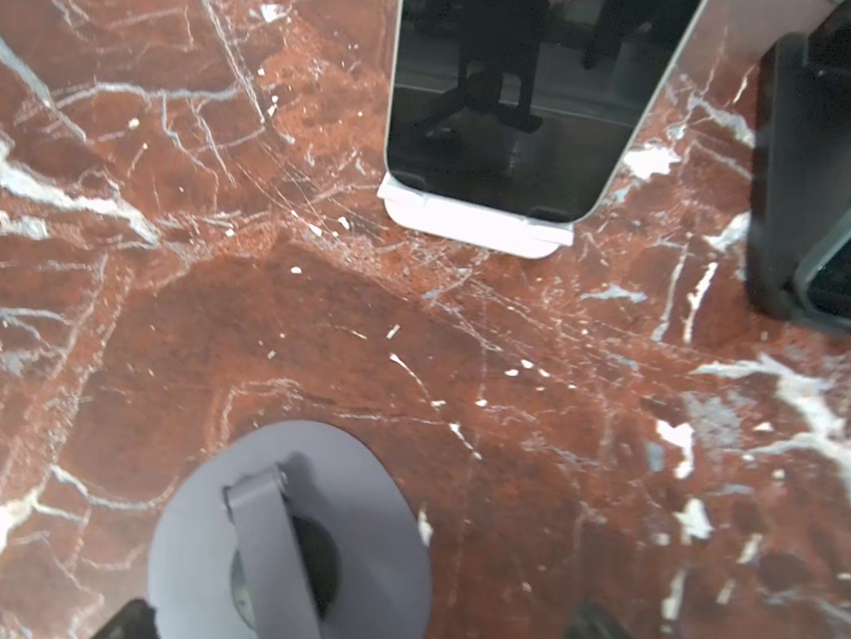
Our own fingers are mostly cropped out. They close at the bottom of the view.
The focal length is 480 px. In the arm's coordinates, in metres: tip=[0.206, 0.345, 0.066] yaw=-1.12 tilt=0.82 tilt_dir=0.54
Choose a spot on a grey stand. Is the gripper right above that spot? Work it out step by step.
Grey stand: pixel (375, 510)
Going straight down, the gripper lands at: (365, 594)
Offset right in the picture ~ 0.004 m
Offset up in the picture ~ 0.022 m
Picture right, in the arm's axes = (cos(yaw), sin(yaw)) = (cos(-1.12), sin(-1.12)) = (0.436, -0.900)
Picture up, in the arm's axes = (-sin(yaw), cos(yaw)) = (0.900, 0.436)
Move = offset right * picture right + offset up * picture up = 0.004 * (0.436, -0.900) + 0.022 * (0.900, 0.436) = (0.022, 0.006) m
Goal = tip + move = (0.206, 0.345) + (0.022, 0.006) = (0.228, 0.351) m
Length of the move = sqrt(0.022**2 + 0.006**2) = 0.023 m
Lined up (within 0.02 m)? 0.023 >= 0.02, so no
